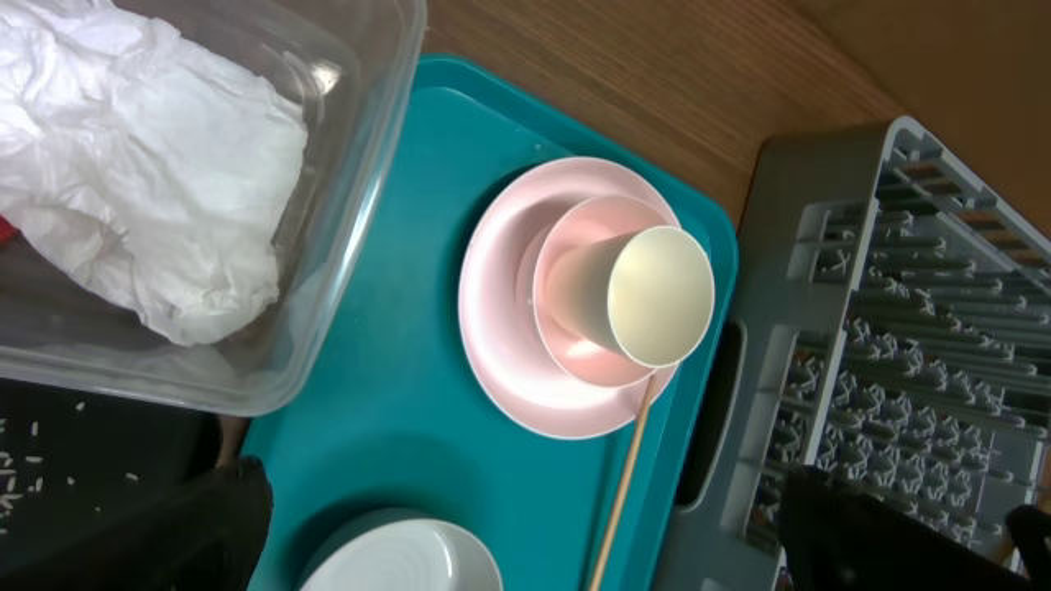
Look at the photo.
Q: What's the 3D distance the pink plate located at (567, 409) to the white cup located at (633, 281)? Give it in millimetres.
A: about 123 mm
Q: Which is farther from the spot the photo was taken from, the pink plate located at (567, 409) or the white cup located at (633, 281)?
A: the pink plate
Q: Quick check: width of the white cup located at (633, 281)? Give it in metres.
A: about 0.091 m
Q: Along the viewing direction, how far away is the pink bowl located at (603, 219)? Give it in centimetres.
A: about 33.3 cm
